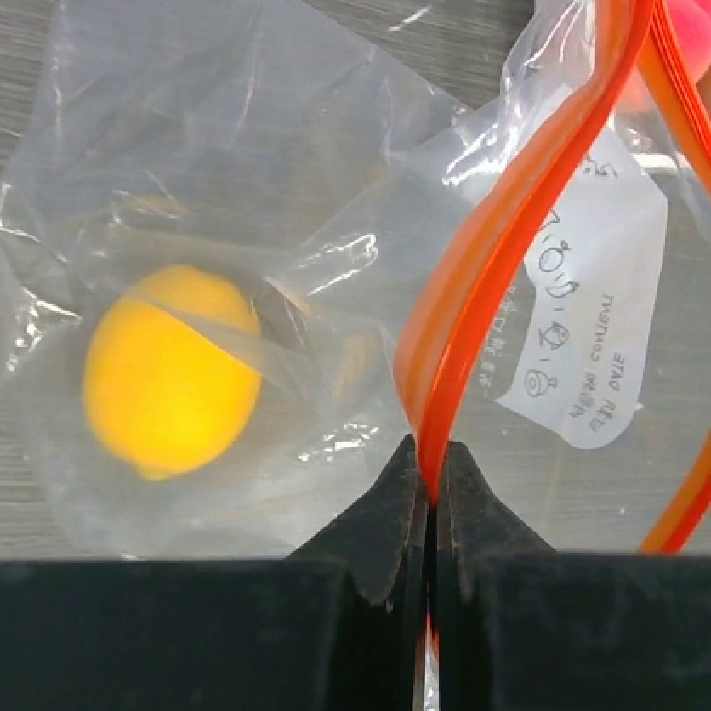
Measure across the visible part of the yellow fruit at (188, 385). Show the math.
Real size: about 7.7 cm
Opposite edges: (110, 307), (238, 435)
Size in the image = sqrt((238 - 110)^2 + (435 - 307)^2) = 181 px
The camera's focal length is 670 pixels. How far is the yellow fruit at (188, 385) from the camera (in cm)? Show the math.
Distance from the camera = focal length * real size / size in the image = 670 * 7.7 / 181 = 28.5 cm
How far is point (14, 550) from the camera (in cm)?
29.9
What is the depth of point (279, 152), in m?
0.31
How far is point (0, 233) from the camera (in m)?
0.28
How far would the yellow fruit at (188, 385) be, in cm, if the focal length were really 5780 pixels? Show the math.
Distance from the camera = focal length * real size / size in the image = 5780 * 7.7 / 181 = 245.9 cm
